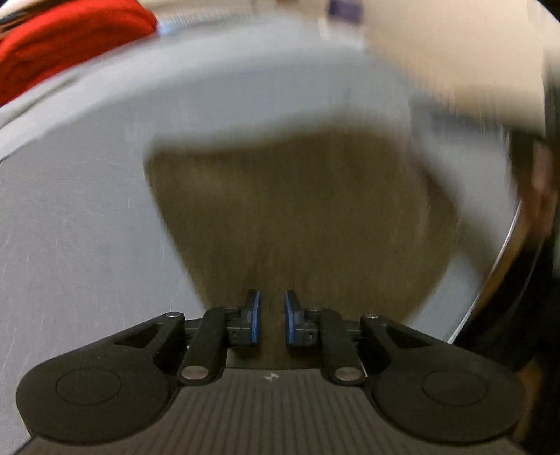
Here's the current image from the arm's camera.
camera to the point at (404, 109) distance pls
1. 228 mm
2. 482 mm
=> 2
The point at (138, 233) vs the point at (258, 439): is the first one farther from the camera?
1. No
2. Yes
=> 2
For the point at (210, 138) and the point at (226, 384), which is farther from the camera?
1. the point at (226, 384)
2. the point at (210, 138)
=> 2
